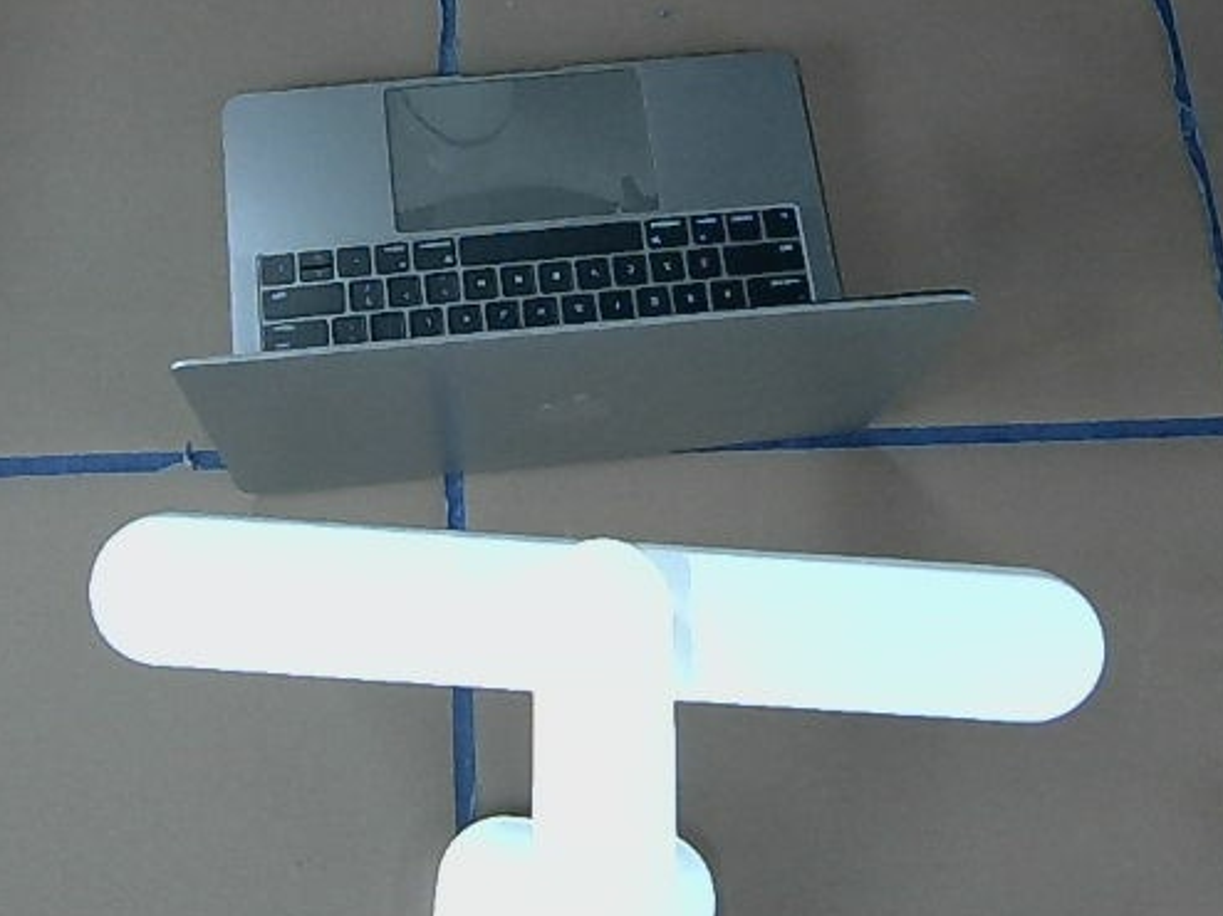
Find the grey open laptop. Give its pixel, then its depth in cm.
(367, 308), 85.2 cm
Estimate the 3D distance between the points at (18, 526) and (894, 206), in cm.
46.8
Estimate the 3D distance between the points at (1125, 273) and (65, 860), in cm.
58.7
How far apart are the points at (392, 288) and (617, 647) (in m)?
0.420
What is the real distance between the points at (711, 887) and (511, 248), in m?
0.320
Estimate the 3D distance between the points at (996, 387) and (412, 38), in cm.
35.9
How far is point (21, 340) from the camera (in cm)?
84.9
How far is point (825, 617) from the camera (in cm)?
46.5
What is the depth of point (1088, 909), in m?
0.761
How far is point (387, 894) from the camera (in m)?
0.752
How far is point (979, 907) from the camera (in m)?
0.755
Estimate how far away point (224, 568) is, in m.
0.467
